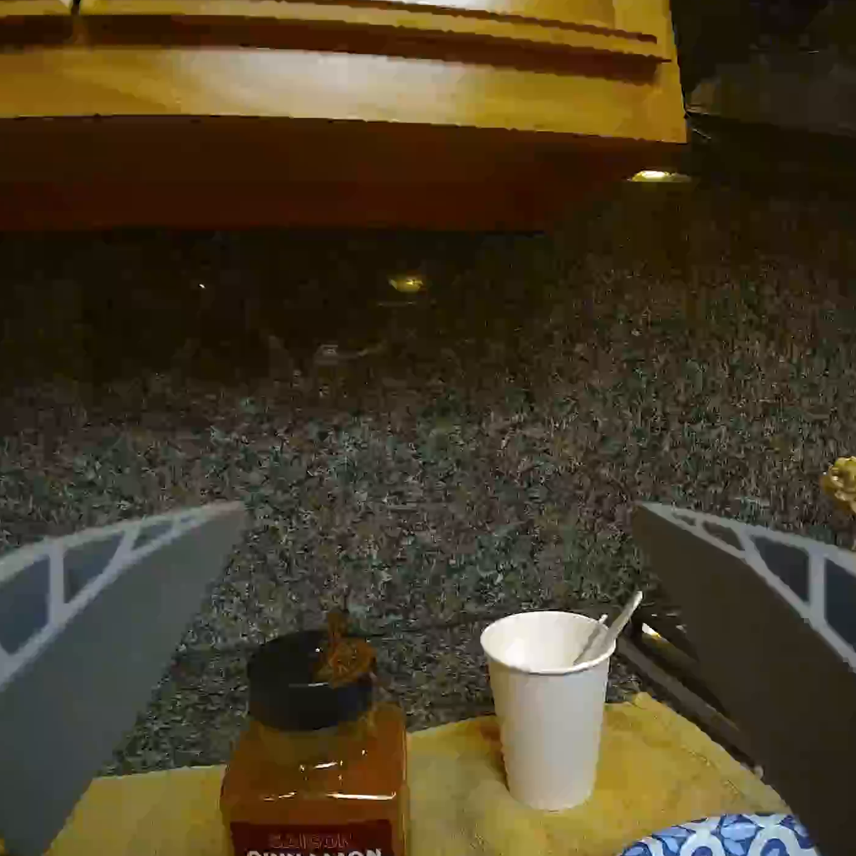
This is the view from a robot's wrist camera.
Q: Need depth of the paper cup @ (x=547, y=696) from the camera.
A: approximately 341 millimetres
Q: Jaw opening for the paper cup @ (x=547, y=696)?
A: approximately 67 millimetres
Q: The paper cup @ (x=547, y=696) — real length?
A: approximately 127 millimetres
